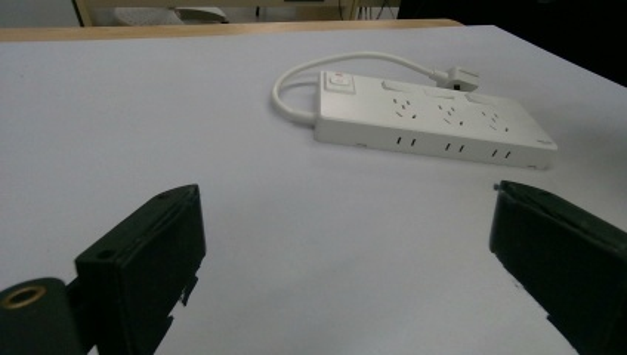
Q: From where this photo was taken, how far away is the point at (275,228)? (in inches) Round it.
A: 8 in
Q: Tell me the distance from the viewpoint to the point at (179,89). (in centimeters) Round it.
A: 30 cm
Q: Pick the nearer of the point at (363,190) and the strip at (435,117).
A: The point at (363,190)
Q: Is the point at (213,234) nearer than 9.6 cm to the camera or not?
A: Nope
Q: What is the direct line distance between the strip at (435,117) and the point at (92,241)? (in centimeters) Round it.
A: 27 cm
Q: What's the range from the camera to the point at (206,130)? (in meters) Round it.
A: 0.26 m
